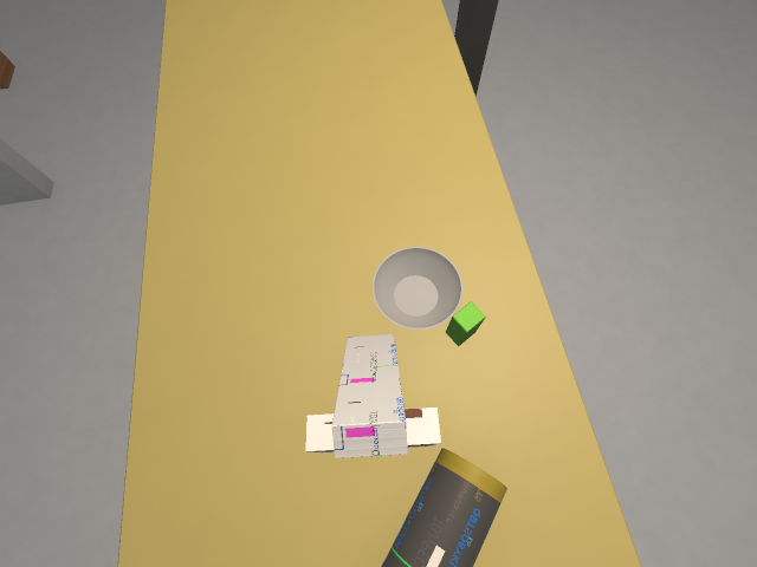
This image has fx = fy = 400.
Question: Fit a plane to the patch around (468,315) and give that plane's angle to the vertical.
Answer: 90 deg

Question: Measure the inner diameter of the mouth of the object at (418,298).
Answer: 4.0 inches

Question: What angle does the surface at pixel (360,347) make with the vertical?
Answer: 37 deg

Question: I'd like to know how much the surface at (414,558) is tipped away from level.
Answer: 29 deg

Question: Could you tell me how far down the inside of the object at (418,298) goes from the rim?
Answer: 1.1 inches

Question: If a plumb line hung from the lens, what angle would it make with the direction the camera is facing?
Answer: 24 deg

